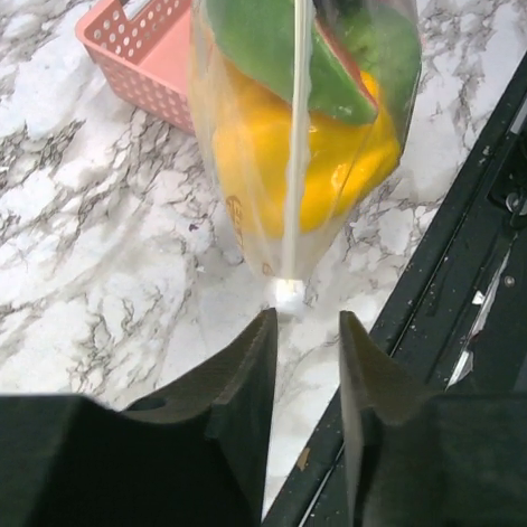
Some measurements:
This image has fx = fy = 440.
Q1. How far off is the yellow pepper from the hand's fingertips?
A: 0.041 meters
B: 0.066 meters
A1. B

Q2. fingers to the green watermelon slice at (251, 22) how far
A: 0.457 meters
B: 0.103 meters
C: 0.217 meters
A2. B

